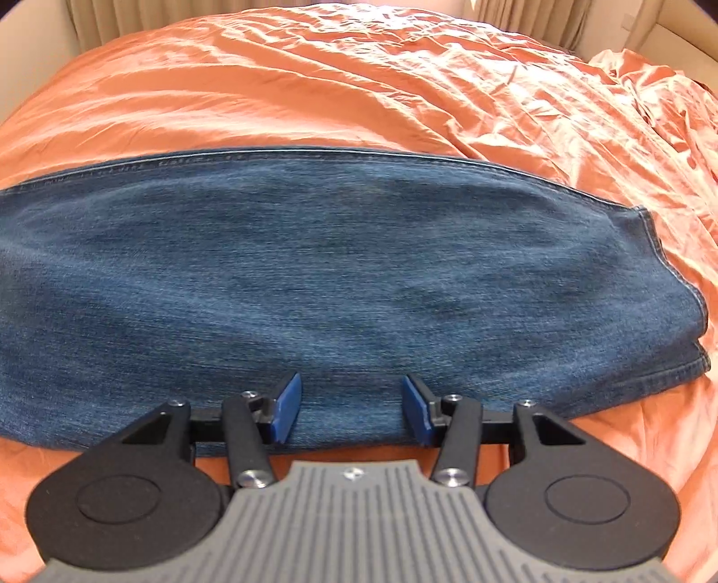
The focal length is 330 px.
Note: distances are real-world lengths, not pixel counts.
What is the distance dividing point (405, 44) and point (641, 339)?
0.599 metres

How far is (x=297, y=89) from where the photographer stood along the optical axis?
32.2cm

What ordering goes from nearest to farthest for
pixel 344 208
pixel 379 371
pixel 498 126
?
pixel 379 371, pixel 344 208, pixel 498 126

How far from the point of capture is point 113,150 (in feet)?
0.868

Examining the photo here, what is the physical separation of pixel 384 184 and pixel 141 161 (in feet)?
0.692

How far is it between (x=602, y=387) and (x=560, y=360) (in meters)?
0.036

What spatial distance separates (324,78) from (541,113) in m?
0.300

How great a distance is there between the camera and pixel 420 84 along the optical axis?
35.1 cm

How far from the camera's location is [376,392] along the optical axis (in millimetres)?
159

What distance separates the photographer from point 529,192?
24.7cm

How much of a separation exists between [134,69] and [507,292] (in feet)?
2.188

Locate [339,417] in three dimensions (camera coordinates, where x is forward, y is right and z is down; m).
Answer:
(0.137, -0.007, 0.050)

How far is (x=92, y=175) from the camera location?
223 millimetres

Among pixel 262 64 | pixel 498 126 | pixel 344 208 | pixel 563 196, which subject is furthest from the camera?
pixel 262 64

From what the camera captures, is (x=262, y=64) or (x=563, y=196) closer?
(x=563, y=196)

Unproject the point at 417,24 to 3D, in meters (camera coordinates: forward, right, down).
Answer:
(0.557, 0.138, -0.625)

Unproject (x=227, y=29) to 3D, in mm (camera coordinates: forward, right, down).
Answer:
(492, -270, -571)

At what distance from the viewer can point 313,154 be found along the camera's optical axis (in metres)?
0.246

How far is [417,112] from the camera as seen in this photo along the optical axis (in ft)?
1.039

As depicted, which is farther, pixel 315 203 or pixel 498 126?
pixel 498 126

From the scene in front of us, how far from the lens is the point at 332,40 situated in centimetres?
46.7

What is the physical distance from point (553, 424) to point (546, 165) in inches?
12.08

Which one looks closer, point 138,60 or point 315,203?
point 315,203
